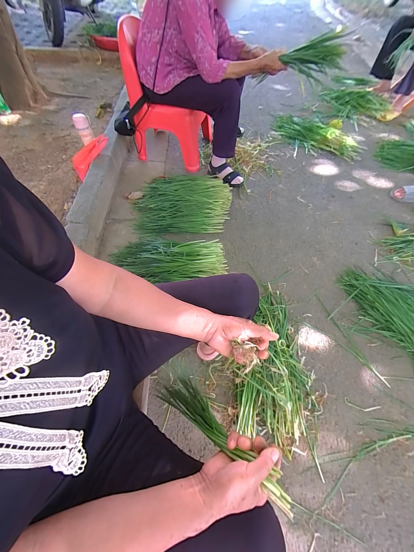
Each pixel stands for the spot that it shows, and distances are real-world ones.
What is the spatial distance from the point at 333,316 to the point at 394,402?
31.7 centimetres

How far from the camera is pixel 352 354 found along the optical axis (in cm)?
79.5

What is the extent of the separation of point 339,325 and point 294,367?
27.8 centimetres

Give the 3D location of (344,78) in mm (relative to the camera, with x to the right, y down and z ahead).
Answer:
(1263, -1821, 2010)

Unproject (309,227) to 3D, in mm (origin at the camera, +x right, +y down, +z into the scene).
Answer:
(513, -245, 1097)

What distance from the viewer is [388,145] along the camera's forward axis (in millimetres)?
1467

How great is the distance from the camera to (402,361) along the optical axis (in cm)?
78.7

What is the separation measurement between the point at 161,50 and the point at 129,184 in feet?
1.978

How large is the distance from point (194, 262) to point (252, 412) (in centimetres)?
53.6

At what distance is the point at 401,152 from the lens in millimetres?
1391

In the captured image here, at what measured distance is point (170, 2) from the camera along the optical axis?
86.2cm

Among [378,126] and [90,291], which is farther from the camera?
[378,126]

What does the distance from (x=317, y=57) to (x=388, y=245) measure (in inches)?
33.02

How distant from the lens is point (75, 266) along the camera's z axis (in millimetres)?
275

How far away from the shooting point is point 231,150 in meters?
1.111

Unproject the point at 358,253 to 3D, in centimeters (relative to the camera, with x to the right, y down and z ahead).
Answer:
(71.4, -10.6, 102.9)

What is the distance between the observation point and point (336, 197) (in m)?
1.221

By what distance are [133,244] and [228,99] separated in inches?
29.26

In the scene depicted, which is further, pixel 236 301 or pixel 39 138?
pixel 39 138

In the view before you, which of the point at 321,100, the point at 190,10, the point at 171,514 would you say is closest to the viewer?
the point at 171,514

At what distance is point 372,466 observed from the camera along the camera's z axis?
0.643 metres

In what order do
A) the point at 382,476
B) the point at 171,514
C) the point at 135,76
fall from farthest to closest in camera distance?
the point at 135,76
the point at 382,476
the point at 171,514

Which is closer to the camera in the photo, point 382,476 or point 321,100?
point 382,476
